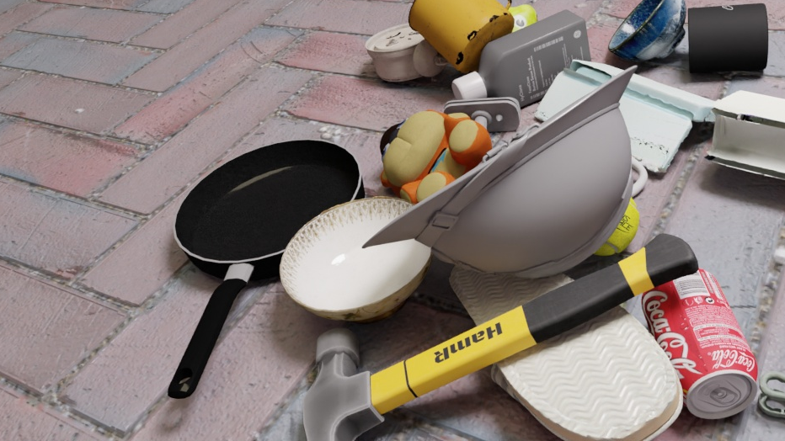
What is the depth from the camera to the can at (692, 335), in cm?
58.4
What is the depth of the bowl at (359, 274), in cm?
71.1
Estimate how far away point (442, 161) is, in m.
0.757
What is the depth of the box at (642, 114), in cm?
87.3
